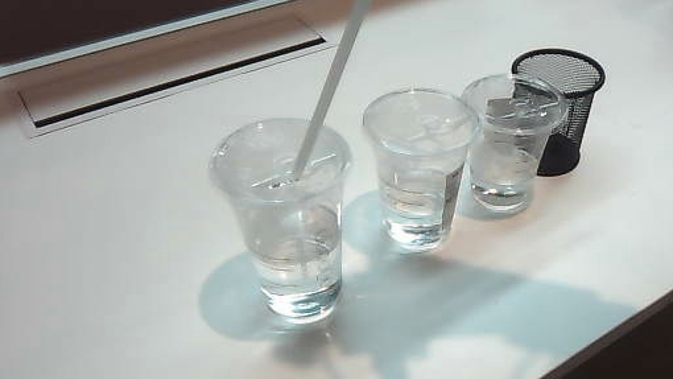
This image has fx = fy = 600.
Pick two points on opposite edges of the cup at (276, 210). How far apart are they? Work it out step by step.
True size ≈ 15.3 cm
Edge pixels: (269, 306), (283, 119)
Size in the image = √((283 − 269)² + (306 − 119)²) = 188 px
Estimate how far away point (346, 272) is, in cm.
53.9
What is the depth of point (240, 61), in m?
0.79
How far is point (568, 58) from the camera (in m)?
0.62
